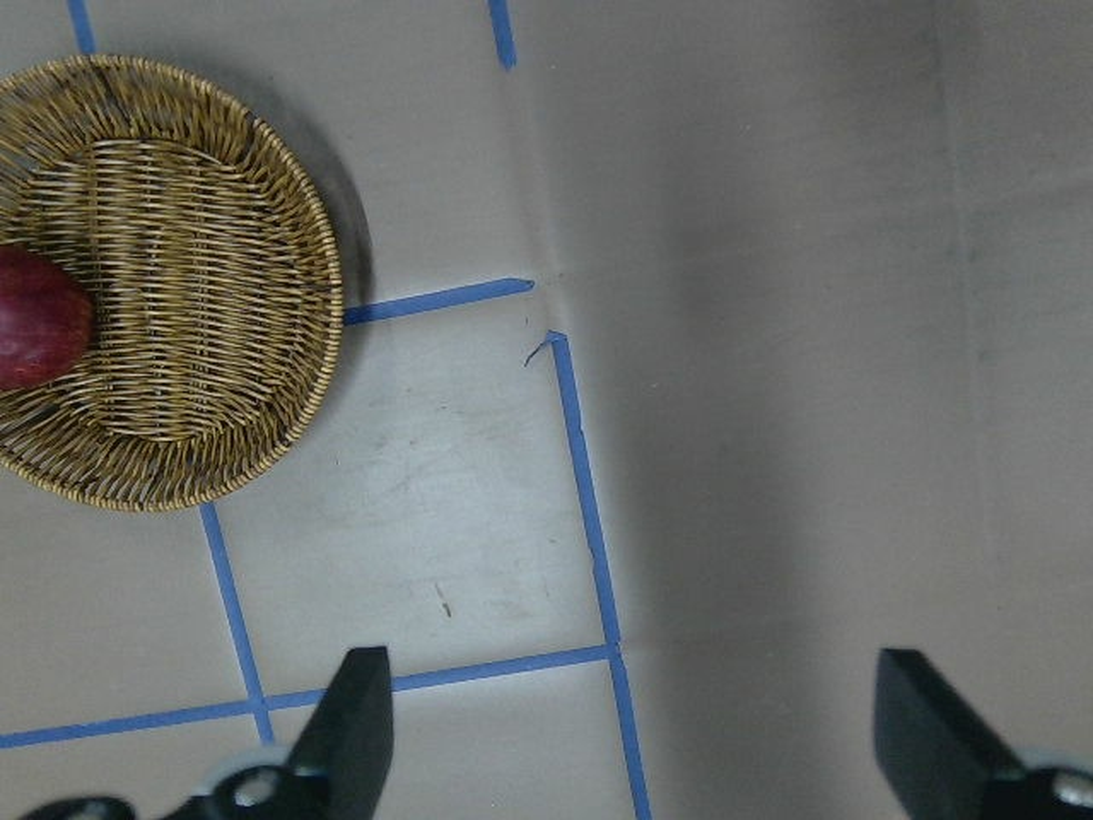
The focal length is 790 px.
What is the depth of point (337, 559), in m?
0.492
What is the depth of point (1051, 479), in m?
0.471
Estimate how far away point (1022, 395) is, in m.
0.464
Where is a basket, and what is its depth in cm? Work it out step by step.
Pixel: (146, 180)
Edge pixels: (170, 67), (170, 508)
Apparent size = 508 - 67 = 441 px
True size ≈ 24.4 cm
Distance from the camera = focal length * true size / apparent size = 790 * 24.4 / 441 = 43.7 cm
